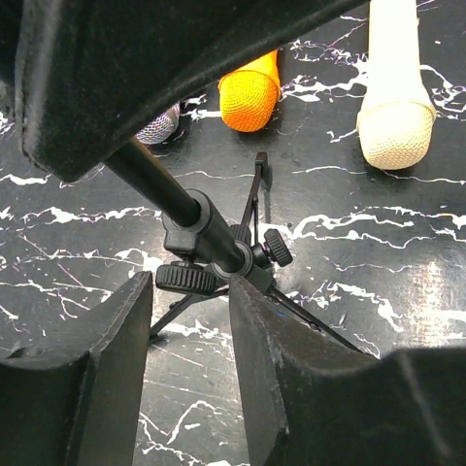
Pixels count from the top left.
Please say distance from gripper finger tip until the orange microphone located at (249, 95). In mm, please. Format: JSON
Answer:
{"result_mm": 193}
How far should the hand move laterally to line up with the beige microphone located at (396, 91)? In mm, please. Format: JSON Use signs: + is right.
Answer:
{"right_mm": 137}
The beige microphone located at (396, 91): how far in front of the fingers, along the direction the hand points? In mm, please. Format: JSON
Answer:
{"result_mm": 156}
